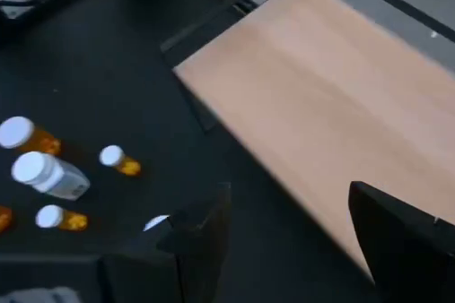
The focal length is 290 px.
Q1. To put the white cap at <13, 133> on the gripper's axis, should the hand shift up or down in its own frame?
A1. Down

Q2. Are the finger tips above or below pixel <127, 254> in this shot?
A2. Above

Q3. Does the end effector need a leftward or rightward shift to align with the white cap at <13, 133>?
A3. left

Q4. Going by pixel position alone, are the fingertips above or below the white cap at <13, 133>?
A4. Below

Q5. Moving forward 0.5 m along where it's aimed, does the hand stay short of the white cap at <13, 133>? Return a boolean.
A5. False

